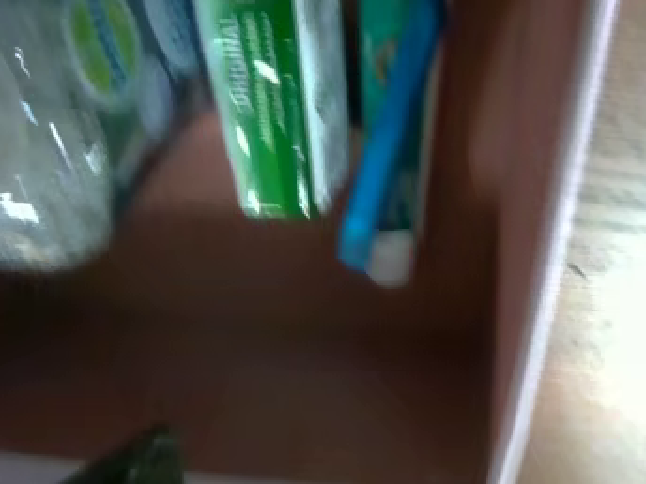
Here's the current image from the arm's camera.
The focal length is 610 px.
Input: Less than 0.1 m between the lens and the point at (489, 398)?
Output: Nope
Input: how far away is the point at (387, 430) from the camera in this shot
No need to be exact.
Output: Roughly 0.21 m
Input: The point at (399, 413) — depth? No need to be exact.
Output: Roughly 0.21 m
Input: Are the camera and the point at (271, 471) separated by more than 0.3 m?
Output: Nope
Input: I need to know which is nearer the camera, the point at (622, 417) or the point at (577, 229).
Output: The point at (577, 229)
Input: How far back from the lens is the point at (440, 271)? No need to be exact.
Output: Roughly 0.23 m
